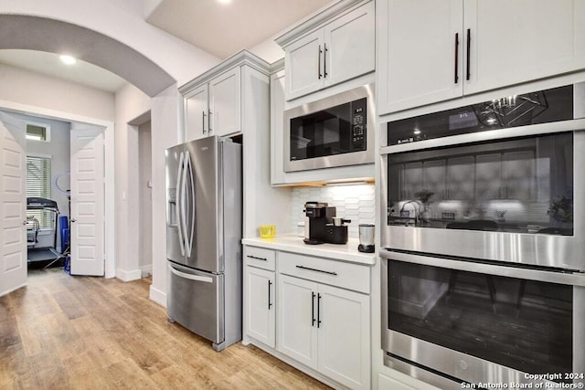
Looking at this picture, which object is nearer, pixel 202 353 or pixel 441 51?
pixel 441 51

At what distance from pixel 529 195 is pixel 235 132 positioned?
2.08 m

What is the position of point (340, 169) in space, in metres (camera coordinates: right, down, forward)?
(0.34, -0.18, 1.89)

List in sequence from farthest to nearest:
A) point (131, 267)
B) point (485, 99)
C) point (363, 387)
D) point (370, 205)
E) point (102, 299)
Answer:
point (131, 267), point (102, 299), point (370, 205), point (363, 387), point (485, 99)

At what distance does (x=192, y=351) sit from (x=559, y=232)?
249 cm

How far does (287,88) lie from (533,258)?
6.01ft

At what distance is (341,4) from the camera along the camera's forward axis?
1766mm

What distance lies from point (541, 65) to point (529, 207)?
1.87ft

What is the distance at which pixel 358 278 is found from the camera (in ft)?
5.17

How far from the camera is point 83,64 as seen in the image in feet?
11.8

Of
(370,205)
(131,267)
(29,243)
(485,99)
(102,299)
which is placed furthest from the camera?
(29,243)

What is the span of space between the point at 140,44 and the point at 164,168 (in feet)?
4.22

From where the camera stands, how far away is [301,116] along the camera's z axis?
82.3 inches

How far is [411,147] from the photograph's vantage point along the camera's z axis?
1.37 metres

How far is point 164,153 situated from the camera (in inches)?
118

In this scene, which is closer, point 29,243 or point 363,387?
point 363,387

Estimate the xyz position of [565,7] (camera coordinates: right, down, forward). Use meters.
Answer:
(1.04, -0.72, 1.03)

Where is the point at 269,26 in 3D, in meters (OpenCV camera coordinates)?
(-0.24, -1.77, 2.82)

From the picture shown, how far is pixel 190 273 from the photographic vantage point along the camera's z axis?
2.42 meters

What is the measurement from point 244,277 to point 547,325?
1.87 metres

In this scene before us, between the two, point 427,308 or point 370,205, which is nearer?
point 427,308

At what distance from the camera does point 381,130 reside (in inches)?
59.2

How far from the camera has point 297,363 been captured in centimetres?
195
